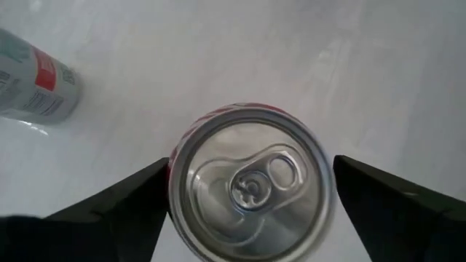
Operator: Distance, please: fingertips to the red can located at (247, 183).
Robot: 1 in
